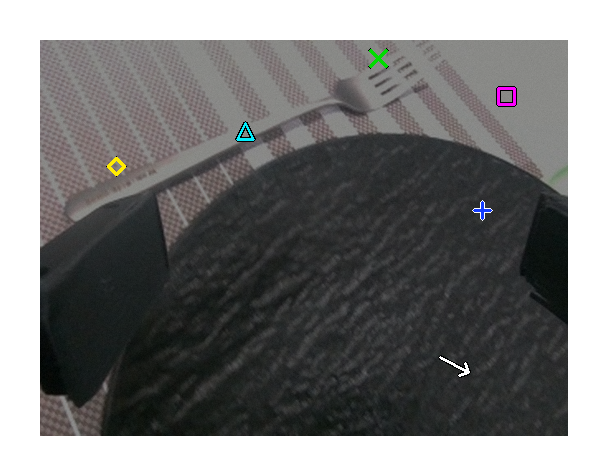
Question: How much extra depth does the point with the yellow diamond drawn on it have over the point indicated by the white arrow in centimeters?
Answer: Just about 2.7 centimeters.

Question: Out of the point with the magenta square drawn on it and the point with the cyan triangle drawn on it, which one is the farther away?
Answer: The point with the magenta square drawn on it is the farther one.

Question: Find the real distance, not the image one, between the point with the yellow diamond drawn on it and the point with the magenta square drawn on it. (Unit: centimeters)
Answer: Close to 20.8 centimeters.

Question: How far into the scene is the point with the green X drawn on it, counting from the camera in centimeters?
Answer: Somewhere near 19.7 centimeters.

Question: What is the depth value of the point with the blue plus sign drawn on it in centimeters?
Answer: 15.2 centimeters, roughly.

